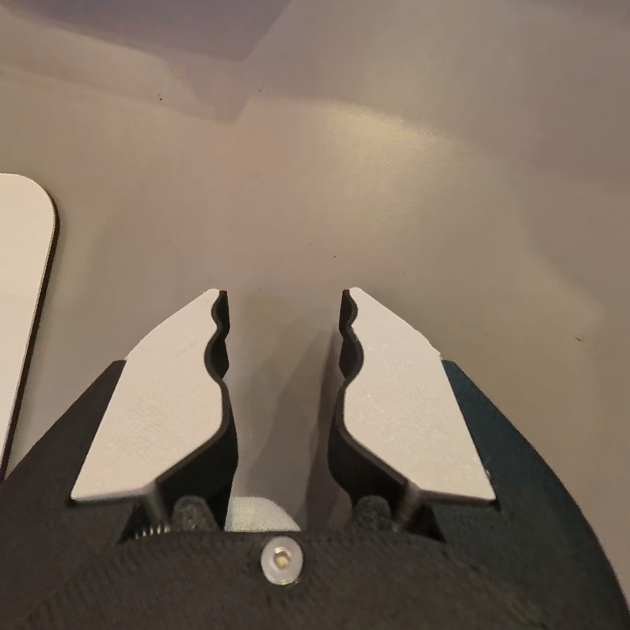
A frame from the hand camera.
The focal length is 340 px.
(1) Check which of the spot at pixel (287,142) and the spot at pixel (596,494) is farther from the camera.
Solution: spot at pixel (287,142)
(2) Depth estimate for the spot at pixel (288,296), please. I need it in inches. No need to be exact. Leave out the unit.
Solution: 6
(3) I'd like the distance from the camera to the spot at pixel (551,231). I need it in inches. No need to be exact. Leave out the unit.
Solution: 6
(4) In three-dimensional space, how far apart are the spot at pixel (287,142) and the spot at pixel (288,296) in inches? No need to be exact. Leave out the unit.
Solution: 3
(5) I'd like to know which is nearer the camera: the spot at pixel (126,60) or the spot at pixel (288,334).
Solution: spot at pixel (288,334)
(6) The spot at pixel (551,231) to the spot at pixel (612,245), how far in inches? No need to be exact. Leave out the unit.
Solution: 1
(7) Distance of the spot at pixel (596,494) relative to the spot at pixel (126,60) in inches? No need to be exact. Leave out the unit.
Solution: 12
